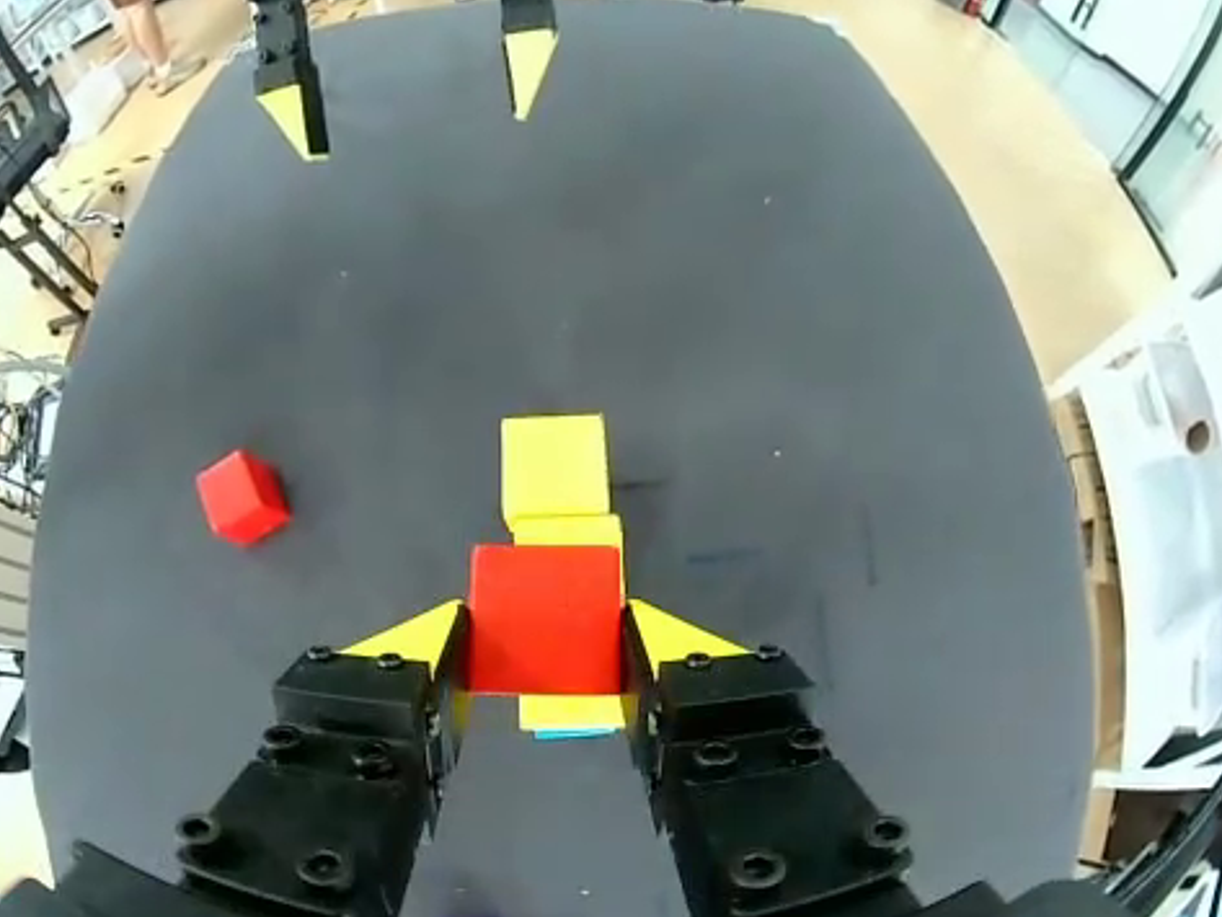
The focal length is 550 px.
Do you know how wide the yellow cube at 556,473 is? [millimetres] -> roughly 30 mm
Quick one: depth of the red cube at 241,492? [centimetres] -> roughly 21.4 cm
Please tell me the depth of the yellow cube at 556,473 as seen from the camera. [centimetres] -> roughly 15.6 cm
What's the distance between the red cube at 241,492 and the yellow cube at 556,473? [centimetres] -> roughly 15.6 cm
